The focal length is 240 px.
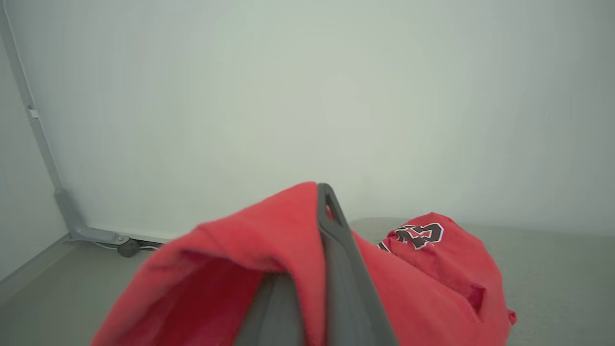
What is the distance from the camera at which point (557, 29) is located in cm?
41.7

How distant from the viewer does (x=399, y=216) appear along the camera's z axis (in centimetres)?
62.6

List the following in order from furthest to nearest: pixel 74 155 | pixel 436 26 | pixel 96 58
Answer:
pixel 74 155 → pixel 96 58 → pixel 436 26

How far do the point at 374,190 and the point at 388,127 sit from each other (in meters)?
0.162

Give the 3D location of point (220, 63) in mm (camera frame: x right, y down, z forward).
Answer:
(-190, -240, 519)

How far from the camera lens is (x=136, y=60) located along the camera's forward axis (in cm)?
52.8

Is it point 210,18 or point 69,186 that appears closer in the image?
point 210,18

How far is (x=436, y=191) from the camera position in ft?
1.925

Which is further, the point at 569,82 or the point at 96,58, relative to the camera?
the point at 96,58

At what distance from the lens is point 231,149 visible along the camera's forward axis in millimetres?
599

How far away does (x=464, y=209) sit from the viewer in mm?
596

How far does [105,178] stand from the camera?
661mm

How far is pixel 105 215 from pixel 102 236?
0.066m

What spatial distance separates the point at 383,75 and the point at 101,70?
25.54 inches

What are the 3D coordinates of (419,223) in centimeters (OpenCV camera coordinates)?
(16.5, 7.5, 35.2)

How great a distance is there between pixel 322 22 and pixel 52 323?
0.907 metres

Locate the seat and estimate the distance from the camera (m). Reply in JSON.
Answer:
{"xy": [552, 268], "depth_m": 0.372}

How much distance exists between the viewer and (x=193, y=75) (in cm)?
53.3
